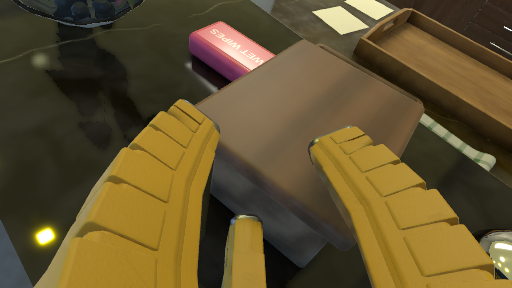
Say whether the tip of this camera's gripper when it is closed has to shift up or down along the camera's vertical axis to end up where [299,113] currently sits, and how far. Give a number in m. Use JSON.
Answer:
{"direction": "up", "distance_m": 0.032}

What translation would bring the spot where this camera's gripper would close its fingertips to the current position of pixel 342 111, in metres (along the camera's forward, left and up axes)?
(0.055, -0.053, 0.034)

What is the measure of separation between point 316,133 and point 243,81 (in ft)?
0.18

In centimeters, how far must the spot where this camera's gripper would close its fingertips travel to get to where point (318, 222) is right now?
3.4

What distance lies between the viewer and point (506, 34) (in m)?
2.15

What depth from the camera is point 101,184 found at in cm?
6.6

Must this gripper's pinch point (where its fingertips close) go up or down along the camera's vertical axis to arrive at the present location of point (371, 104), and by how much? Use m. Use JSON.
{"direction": "up", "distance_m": 0.040}

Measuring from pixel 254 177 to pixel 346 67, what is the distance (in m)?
0.13

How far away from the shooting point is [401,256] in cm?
7.1

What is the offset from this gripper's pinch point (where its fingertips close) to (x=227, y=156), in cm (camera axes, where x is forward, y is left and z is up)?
(1.6, 1.5, 0.8)

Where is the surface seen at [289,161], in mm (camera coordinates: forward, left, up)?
(153, -17, -9)

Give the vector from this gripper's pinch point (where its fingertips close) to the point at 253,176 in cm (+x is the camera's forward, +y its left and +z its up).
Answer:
(1.2, 0.2, -0.2)

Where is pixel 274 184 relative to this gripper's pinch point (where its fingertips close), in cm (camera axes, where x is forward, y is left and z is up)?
(0.8, -0.8, -0.5)

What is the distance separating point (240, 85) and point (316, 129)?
0.05 m

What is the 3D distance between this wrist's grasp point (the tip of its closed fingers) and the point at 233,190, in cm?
10.6

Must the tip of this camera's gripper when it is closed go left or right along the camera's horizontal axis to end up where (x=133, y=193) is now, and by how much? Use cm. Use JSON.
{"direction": "left", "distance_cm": 2.6}

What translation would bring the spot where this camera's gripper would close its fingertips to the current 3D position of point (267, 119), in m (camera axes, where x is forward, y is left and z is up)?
(0.035, -0.006, 0.027)

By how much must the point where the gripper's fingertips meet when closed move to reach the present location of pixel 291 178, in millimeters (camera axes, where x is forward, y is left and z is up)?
(11, -16, -3)

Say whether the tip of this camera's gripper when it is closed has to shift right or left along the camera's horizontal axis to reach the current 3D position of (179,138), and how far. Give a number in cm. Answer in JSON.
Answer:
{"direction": "left", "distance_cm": 2.4}

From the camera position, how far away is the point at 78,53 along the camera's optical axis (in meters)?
0.35
